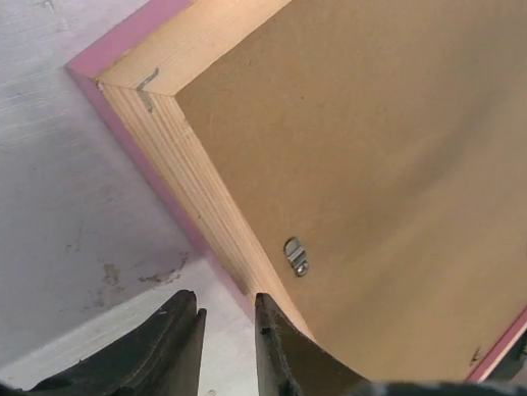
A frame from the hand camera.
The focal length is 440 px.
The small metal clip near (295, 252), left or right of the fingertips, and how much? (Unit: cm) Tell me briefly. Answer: 2.7 cm right or so.
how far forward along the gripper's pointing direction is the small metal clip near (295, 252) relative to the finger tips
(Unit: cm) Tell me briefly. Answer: 3.3 cm more.
